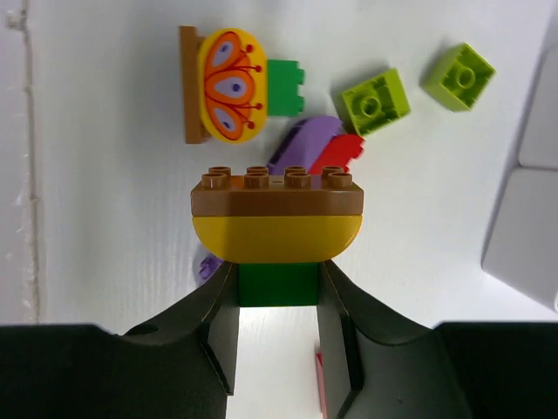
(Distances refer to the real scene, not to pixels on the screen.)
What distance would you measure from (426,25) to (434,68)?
2.9 cm

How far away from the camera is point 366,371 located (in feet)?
0.206

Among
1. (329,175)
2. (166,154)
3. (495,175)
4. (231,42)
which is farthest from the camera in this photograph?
(495,175)

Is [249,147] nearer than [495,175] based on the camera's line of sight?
Yes

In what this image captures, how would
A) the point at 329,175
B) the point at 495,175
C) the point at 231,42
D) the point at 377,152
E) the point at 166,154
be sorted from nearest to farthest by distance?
the point at 329,175 < the point at 231,42 < the point at 166,154 < the point at 377,152 < the point at 495,175

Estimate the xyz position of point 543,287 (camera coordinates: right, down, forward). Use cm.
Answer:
(17.7, 5.1, 23.2)

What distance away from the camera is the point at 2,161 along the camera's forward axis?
0.206 m

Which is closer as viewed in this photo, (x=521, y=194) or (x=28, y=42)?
(x=28, y=42)

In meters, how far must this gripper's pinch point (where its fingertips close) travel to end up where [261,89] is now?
0.107

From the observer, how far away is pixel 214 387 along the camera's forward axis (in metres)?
0.084

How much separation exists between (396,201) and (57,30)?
0.248m

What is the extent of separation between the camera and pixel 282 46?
224mm

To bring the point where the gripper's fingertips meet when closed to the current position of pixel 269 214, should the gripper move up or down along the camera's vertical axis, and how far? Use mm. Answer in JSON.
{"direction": "up", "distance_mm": 21}

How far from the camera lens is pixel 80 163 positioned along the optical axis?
21.7cm

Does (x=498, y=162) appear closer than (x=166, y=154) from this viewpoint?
No

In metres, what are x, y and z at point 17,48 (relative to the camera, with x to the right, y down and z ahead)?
(-0.154, -0.095, 0.195)

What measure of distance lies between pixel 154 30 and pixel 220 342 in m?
0.199

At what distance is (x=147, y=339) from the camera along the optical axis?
0.063 m

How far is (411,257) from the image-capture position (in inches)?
10.86

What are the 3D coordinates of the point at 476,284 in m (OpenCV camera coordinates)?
(0.165, 0.061, 0.293)

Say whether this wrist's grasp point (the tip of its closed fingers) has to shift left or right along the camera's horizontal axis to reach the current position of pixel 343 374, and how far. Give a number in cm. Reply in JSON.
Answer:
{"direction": "right", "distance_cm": 1.7}

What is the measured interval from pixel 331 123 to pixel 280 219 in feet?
0.350

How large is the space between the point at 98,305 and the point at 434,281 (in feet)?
0.851

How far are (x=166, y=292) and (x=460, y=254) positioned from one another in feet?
0.774

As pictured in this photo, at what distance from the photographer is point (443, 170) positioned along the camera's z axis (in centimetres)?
26.5

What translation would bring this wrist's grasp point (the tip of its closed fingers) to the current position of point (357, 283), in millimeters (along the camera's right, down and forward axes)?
(60, 34, 124)

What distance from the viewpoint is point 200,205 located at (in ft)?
0.408
